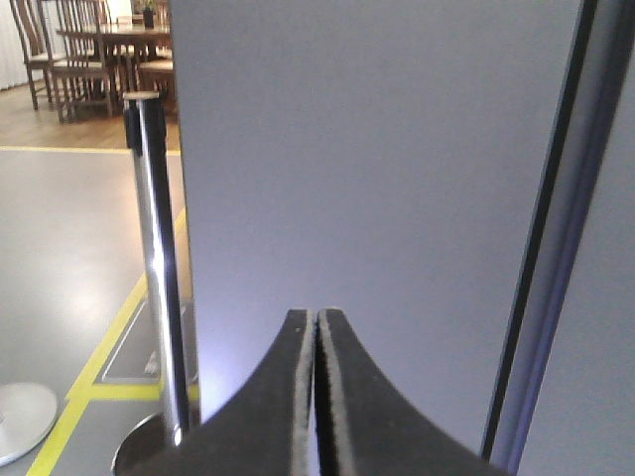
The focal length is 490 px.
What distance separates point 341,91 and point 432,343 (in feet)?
1.082

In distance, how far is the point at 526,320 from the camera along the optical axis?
598mm

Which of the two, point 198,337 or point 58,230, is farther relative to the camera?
point 58,230

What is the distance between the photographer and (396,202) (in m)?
0.536

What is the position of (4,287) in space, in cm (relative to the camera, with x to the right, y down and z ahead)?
(-129.6, 27.7, 203.9)

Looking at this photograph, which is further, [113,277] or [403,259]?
[113,277]

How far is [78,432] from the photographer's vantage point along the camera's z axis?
131.8cm

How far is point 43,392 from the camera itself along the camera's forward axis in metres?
1.411

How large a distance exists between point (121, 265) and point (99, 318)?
423mm

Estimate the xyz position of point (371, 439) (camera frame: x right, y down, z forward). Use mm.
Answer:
(7, 30, 66)

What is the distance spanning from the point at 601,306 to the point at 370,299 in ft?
0.879

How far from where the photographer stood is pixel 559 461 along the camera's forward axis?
0.686m

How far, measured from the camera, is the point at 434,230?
21.69 inches

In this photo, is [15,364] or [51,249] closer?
[15,364]

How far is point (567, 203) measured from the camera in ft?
1.739

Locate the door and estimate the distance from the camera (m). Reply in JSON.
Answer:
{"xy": [377, 178], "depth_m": 0.525}

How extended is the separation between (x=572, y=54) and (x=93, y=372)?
155.7 cm

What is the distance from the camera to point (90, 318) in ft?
5.926
